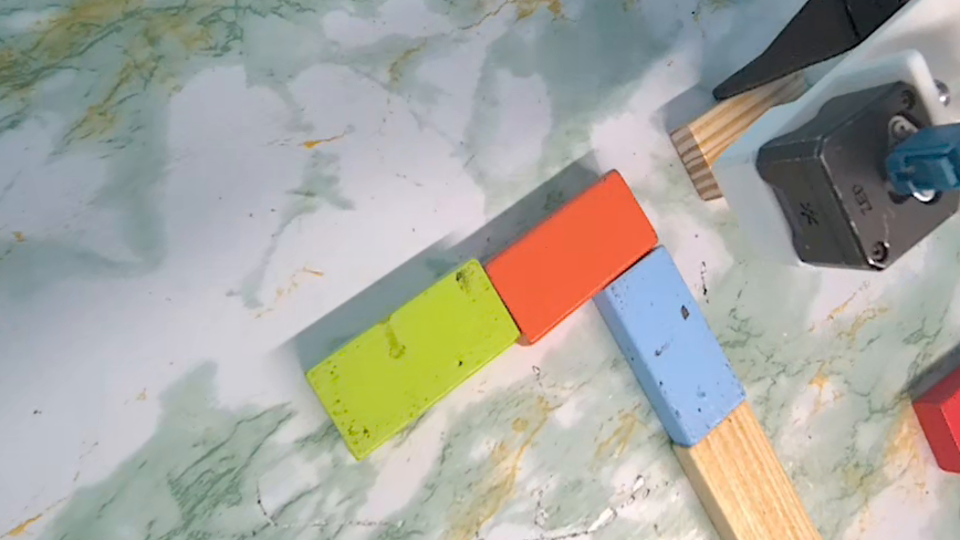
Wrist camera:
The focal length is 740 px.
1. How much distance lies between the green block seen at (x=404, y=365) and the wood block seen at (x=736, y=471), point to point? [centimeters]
My estimate is 12.3 cm.
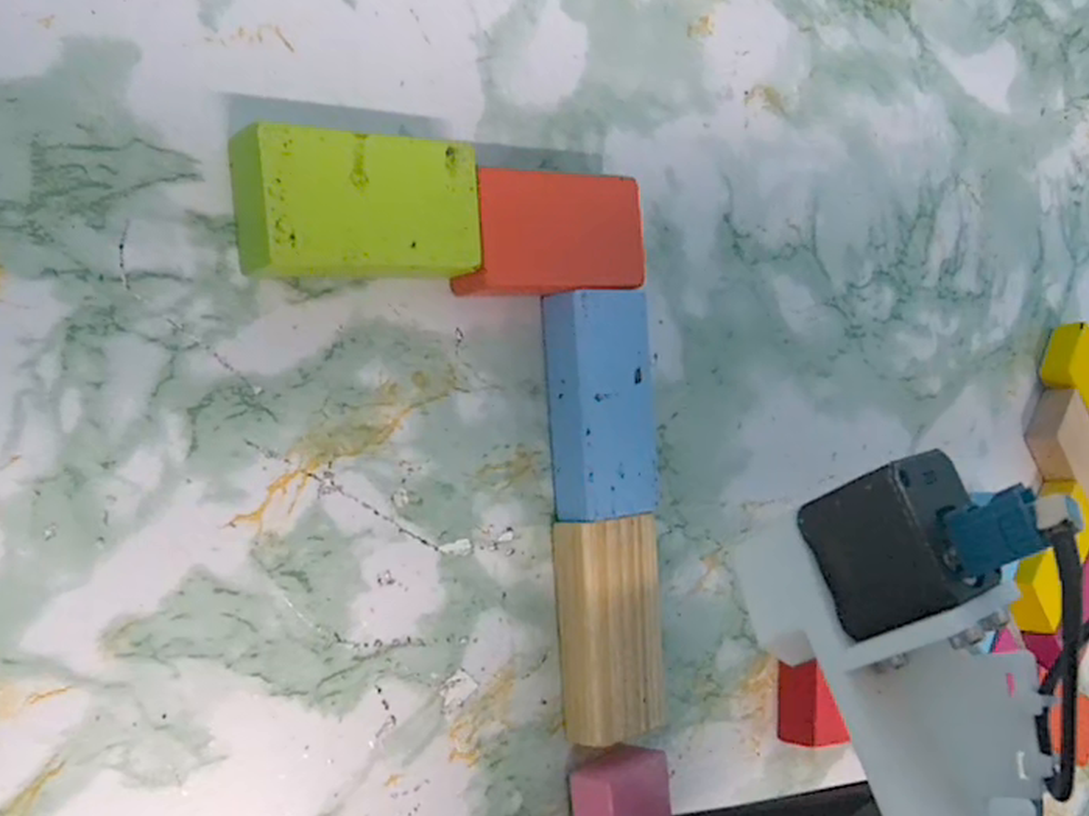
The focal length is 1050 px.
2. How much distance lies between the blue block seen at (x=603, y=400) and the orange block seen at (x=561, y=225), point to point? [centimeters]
My estimate is 4.6 cm.
